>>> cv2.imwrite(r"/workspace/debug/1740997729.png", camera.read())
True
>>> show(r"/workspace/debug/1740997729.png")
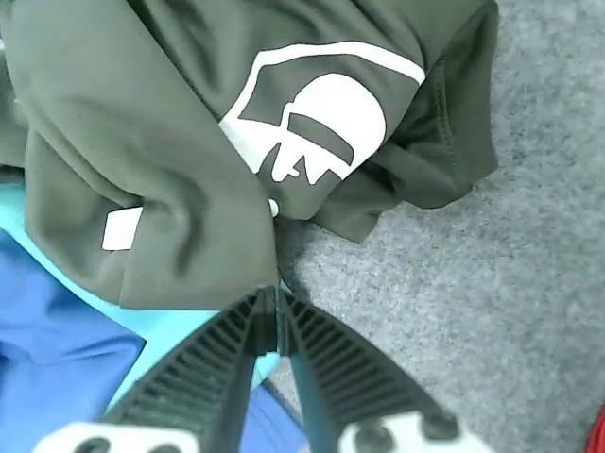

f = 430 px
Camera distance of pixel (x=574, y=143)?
about 7.5 in
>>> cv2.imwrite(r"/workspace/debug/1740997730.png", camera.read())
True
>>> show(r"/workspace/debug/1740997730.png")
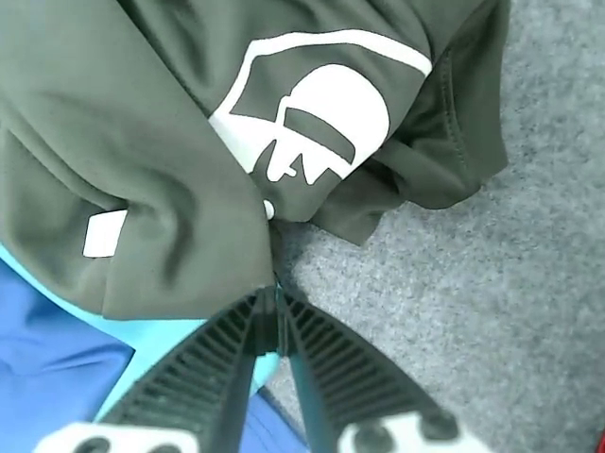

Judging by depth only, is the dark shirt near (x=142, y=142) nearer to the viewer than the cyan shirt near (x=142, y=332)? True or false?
true
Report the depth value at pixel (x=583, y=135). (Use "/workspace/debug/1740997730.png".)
about 7.1 in
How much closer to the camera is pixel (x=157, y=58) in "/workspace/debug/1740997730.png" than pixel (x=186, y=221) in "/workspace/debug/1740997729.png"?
0.9 in
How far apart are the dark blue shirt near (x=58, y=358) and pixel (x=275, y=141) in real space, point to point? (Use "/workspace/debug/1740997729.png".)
about 5.2 in
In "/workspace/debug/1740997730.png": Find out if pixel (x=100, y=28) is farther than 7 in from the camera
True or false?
false
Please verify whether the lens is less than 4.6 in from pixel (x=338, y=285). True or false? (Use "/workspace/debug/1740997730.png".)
false
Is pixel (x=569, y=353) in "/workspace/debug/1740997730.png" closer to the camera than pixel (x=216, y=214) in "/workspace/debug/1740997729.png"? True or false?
false
